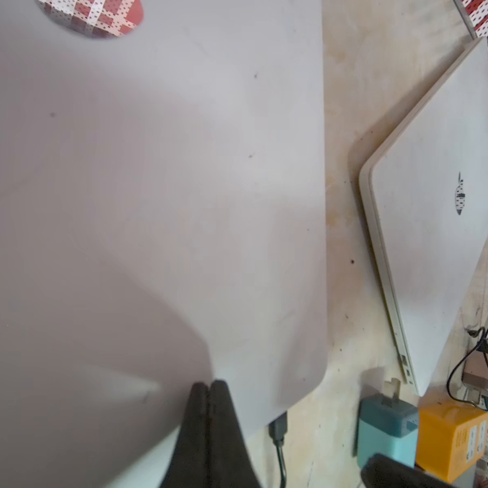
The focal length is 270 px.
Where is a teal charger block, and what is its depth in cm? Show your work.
Pixel: (388, 424)
Endpoints: (357, 430), (417, 434)
Apparent size = sqrt((417 - 357)^2 + (434 - 430)^2) = 60 px
Real size ≈ 4.3 cm
Distance = focal length * real size / apparent size = 270 * 4.3 / 60 = 19.4 cm
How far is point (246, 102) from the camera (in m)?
0.104
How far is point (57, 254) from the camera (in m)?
0.070
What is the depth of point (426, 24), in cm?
23.7
